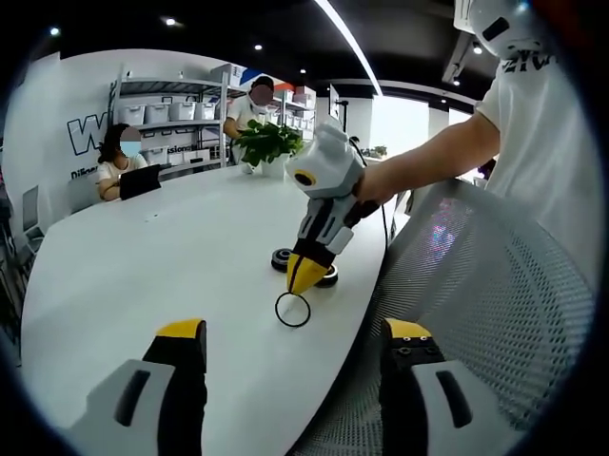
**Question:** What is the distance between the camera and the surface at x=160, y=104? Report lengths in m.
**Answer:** That's 1.447 m.

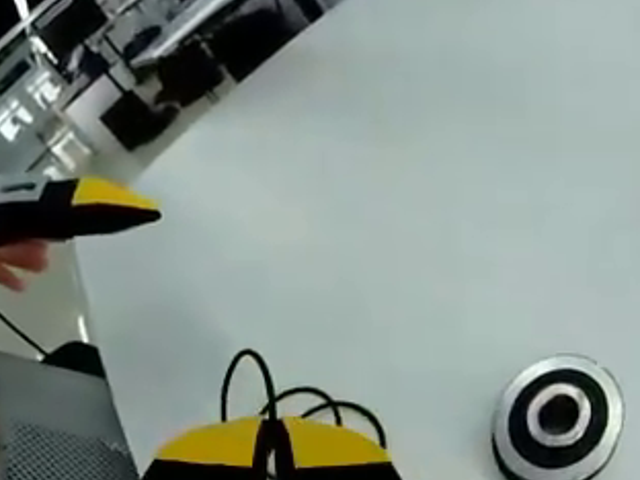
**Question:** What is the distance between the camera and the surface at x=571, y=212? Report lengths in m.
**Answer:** That's 0.171 m.

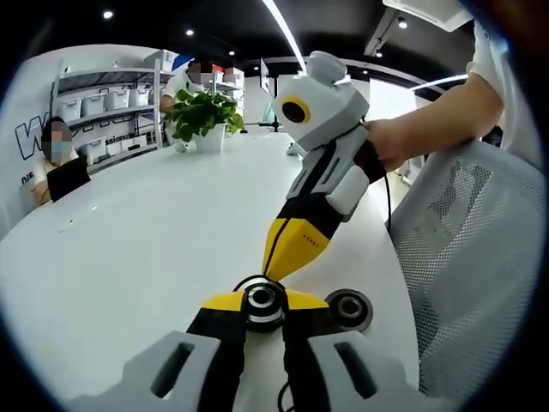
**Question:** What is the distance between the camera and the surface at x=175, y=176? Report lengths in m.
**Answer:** That's 0.445 m.

